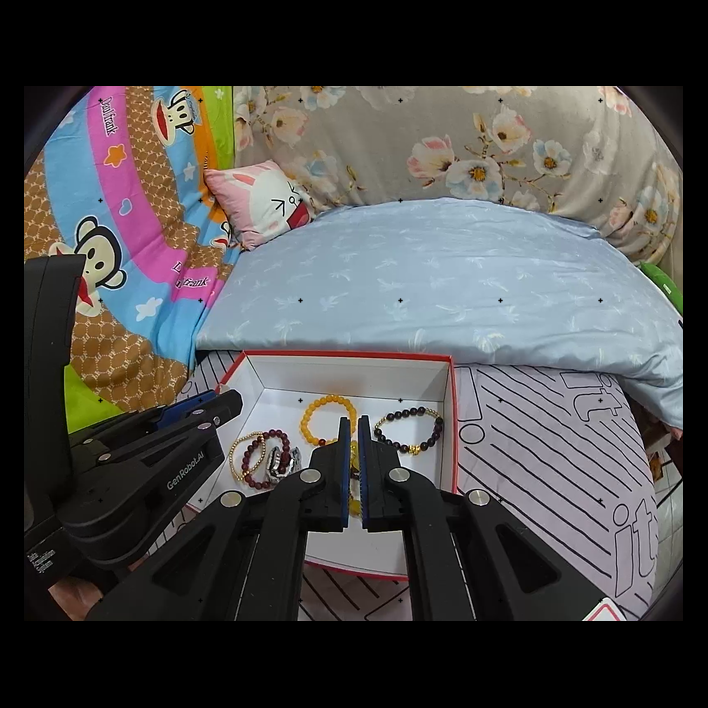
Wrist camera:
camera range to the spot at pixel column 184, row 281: 47 centimetres
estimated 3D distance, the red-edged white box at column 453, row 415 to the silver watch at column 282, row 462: 16 centimetres
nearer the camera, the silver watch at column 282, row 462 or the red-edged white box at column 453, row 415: The red-edged white box
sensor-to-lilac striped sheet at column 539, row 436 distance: 20 centimetres
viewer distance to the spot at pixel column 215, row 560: 4 centimetres
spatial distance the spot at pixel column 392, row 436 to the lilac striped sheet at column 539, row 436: 15 centimetres
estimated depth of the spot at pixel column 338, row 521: 7 centimetres
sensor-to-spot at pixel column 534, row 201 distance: 64 centimetres
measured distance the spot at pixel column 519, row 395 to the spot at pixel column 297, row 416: 25 centimetres
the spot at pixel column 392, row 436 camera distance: 24 centimetres
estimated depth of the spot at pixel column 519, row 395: 24 centimetres
